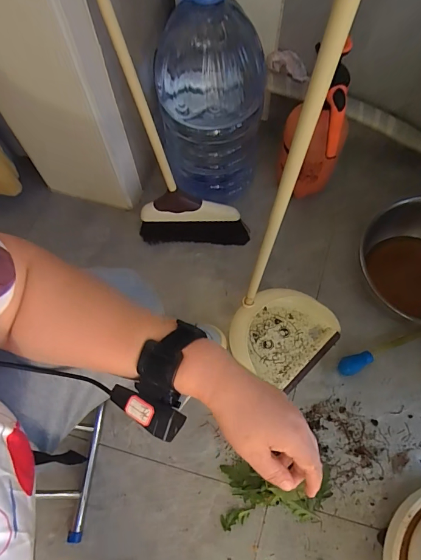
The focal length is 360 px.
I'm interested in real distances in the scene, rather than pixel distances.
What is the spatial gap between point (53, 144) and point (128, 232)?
0.291 metres

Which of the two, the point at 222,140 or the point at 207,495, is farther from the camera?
the point at 222,140

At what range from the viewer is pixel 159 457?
0.769 m

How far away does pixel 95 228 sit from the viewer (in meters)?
1.089

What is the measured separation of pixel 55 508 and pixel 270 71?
113.9cm

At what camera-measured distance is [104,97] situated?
98.3cm

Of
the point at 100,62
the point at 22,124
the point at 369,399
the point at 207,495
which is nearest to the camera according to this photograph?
the point at 207,495

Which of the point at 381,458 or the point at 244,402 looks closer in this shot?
the point at 244,402

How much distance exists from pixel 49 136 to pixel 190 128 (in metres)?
0.409

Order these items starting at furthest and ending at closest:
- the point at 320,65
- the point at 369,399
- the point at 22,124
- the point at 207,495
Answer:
the point at 22,124
the point at 369,399
the point at 207,495
the point at 320,65

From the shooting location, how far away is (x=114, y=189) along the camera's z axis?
1.167 meters

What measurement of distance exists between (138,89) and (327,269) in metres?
0.617

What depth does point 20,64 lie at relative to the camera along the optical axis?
908mm

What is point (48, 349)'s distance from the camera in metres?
0.341

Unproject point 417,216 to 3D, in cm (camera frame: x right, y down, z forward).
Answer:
(48.1, -12.6, 87.9)

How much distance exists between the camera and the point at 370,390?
80.9 centimetres

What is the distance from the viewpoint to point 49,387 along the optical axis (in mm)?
395

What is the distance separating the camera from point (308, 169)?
93.8cm

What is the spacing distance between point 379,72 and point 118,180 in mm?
732

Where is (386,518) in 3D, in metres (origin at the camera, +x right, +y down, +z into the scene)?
(0.382, 0.522, 0.680)

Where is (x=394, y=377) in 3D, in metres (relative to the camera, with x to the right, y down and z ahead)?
(0.440, 0.244, 0.820)

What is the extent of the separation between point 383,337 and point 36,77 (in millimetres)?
980

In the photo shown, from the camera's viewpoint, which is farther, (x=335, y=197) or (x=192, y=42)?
(x=335, y=197)
